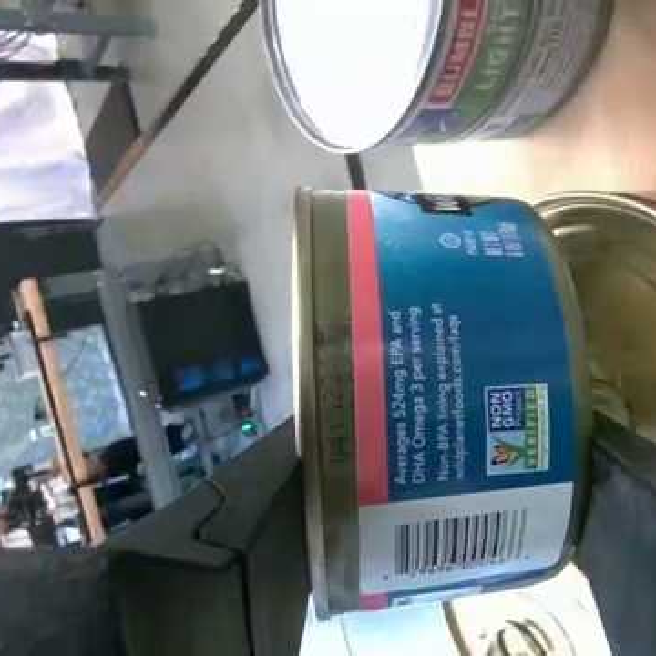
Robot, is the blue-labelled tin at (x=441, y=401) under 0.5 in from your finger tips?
no

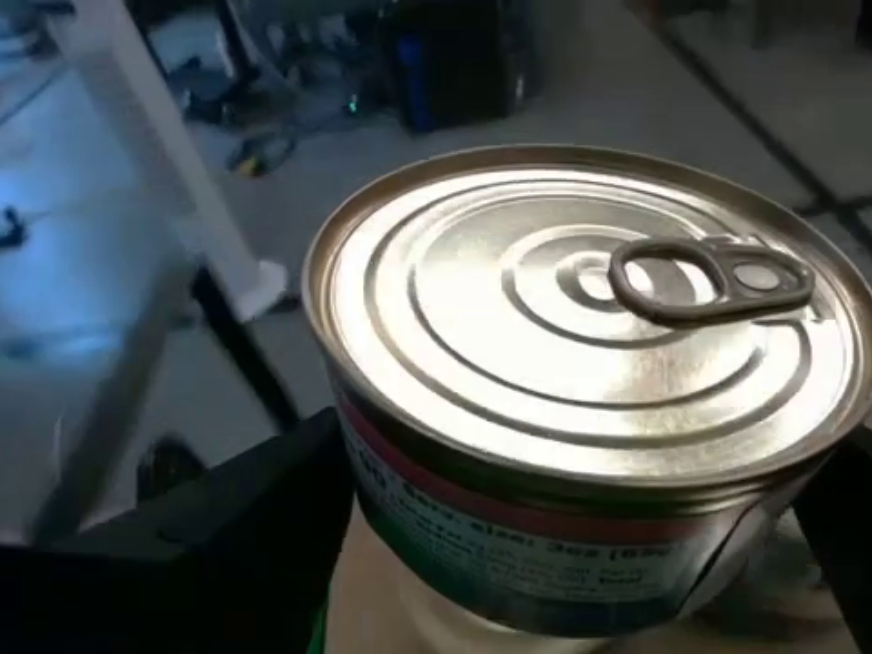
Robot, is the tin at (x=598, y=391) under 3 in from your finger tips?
yes

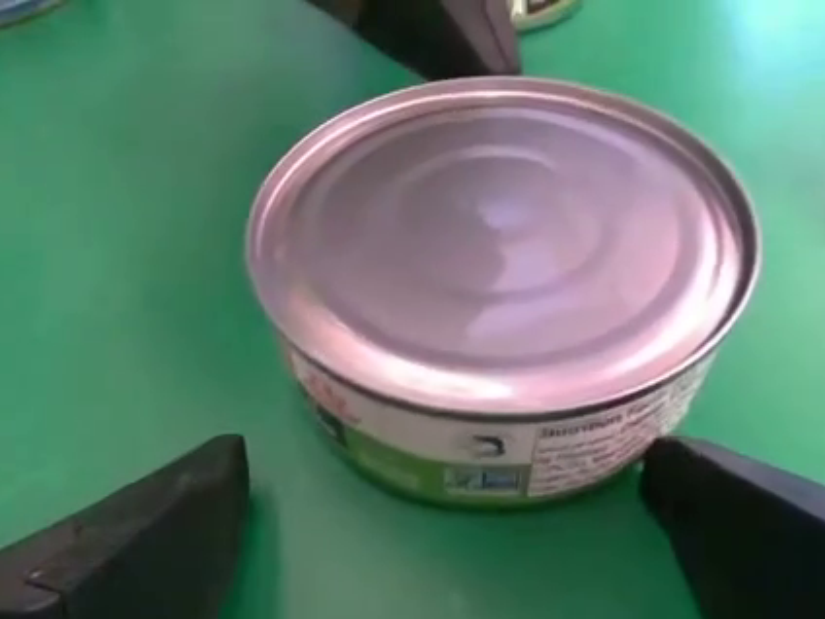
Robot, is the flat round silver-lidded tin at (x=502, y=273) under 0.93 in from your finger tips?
no

